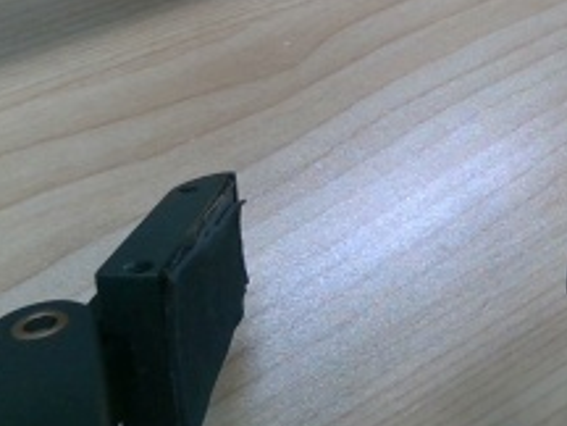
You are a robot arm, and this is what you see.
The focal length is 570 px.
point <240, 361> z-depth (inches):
4.8
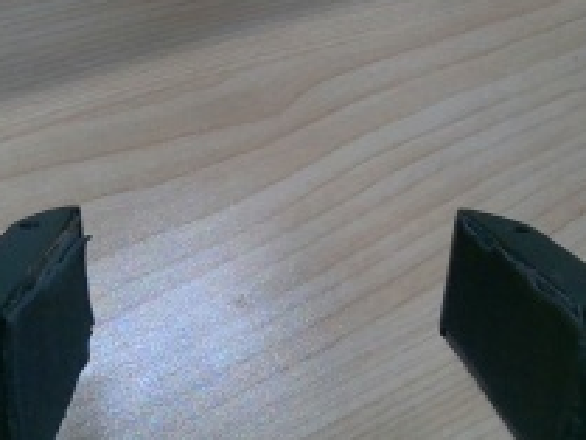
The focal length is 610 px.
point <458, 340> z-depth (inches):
4.1
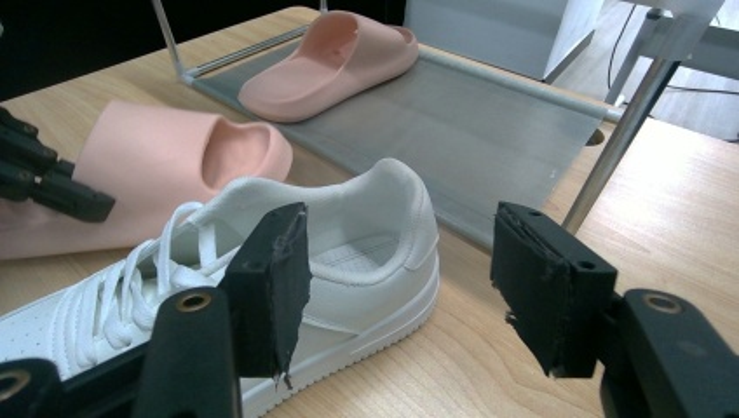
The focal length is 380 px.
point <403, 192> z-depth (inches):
8.2
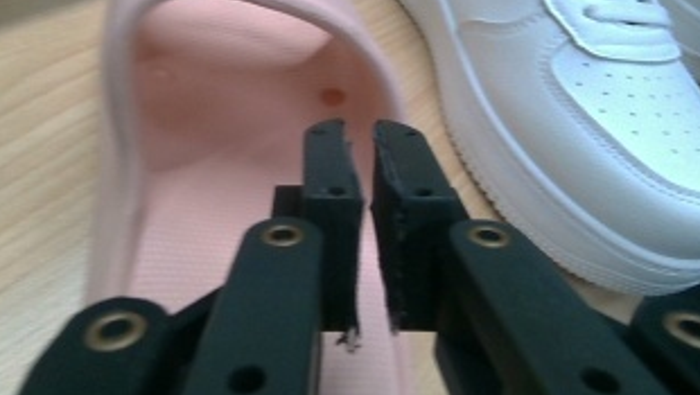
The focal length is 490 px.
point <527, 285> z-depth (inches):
2.6
